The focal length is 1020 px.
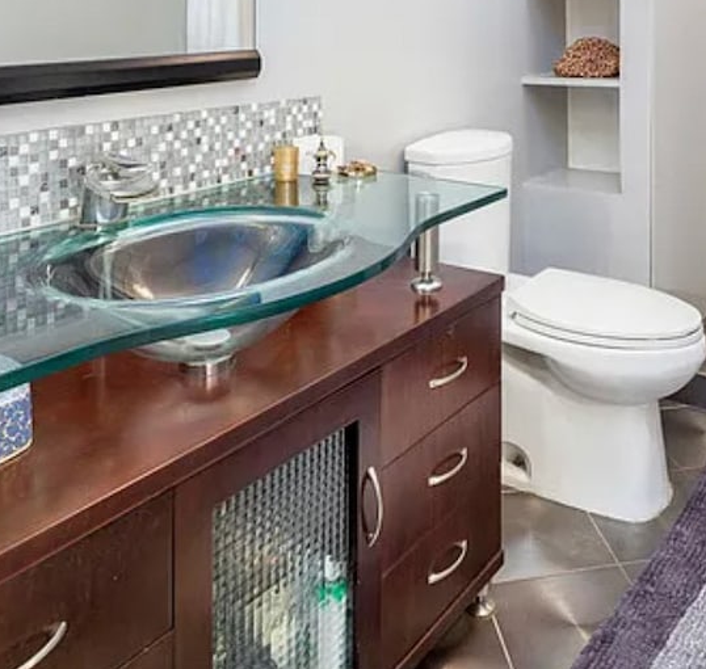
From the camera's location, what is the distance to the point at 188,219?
168cm

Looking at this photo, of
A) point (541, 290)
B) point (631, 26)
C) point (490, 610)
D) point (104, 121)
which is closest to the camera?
point (104, 121)

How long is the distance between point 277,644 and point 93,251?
0.63 meters

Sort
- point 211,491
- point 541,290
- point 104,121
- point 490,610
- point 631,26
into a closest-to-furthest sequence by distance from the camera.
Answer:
point 211,491 < point 104,121 < point 490,610 < point 541,290 < point 631,26

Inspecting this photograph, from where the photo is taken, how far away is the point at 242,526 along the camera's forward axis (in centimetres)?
133

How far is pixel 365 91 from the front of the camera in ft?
7.77

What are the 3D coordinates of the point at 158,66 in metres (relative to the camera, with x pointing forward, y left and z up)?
(1.75, 0.33, 0.46)

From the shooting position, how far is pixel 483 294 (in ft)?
5.84

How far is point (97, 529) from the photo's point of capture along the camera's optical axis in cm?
105

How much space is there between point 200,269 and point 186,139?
34 centimetres

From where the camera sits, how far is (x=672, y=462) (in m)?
2.70

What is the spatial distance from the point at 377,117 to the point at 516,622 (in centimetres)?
119

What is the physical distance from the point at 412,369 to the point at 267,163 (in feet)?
2.14

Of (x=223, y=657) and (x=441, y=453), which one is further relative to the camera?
(x=441, y=453)

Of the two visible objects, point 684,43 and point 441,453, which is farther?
point 684,43

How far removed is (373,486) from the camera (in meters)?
1.52

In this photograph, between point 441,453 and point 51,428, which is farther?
point 441,453

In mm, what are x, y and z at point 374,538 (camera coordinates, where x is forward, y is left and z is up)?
(1545, -33, -308)

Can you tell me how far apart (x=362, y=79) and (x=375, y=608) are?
1.27m

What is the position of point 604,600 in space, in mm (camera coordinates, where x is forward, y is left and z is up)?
(2077, -510, -539)

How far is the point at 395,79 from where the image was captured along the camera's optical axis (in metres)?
2.48

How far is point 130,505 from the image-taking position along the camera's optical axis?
3.54 feet

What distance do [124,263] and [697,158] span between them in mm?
2378
